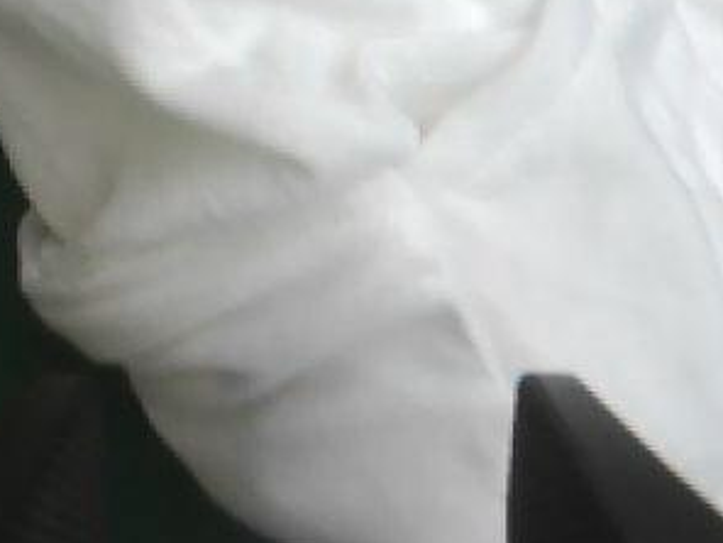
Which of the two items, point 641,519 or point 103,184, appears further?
point 103,184

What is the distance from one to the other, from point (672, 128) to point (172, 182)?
0.275 ft

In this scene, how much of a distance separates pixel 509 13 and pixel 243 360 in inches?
2.21

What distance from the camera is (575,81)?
15.6cm

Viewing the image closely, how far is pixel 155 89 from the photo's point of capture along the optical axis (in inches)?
5.46

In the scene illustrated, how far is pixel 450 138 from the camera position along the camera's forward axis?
0.150 metres

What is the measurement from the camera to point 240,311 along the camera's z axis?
0.496ft

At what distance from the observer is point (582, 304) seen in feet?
0.517

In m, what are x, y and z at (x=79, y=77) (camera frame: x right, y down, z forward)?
(-0.036, -0.025, 0.151)

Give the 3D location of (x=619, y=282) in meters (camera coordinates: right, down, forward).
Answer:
(0.033, 0.001, 0.160)

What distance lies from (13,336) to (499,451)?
0.300 ft

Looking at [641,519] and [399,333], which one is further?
[399,333]

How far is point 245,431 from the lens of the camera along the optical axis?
16.0 cm

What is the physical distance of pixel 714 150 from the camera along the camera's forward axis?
0.662ft

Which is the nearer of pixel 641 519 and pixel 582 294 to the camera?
pixel 641 519

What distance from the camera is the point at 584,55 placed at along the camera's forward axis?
0.158 meters

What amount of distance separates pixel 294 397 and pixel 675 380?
5.0cm

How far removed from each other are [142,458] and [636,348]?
0.088 m

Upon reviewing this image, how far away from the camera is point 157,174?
149 mm

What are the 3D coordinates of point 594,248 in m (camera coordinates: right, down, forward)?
(0.030, -0.003, 0.159)

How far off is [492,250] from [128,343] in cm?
4.9
